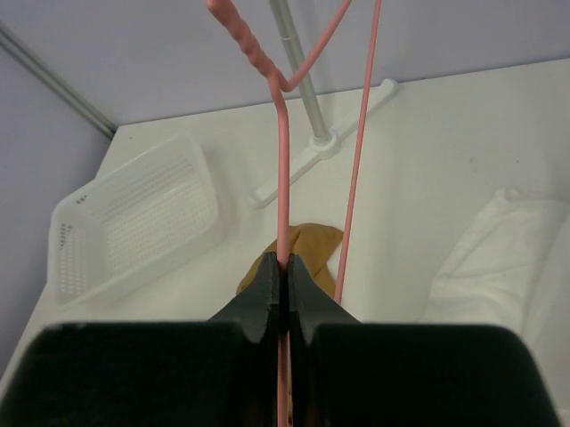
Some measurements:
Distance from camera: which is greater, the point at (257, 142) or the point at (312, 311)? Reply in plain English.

The point at (257, 142) is deeper.

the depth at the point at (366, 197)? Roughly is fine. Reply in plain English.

I'd estimate 61 centimeters.

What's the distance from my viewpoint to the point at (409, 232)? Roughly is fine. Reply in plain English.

Approximately 56 centimeters.

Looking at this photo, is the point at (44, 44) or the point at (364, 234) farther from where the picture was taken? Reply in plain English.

The point at (44, 44) is the more distant one.

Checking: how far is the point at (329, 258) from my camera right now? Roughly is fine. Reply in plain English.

It's roughly 58 centimeters from the lens.

